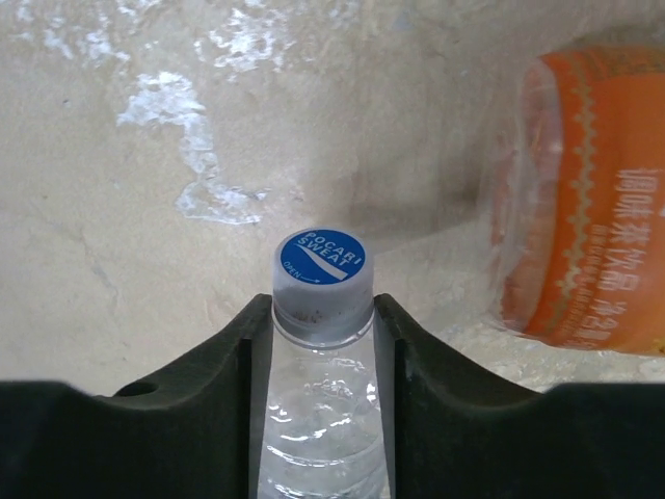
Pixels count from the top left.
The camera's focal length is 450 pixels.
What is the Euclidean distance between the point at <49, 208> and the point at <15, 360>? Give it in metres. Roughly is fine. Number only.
0.15
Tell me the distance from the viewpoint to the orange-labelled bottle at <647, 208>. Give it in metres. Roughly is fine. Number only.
0.07
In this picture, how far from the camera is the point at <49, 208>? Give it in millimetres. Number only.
184
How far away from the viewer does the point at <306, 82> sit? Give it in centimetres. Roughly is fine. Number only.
13
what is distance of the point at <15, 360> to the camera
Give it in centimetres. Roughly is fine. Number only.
28
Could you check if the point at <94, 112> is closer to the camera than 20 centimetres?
Yes
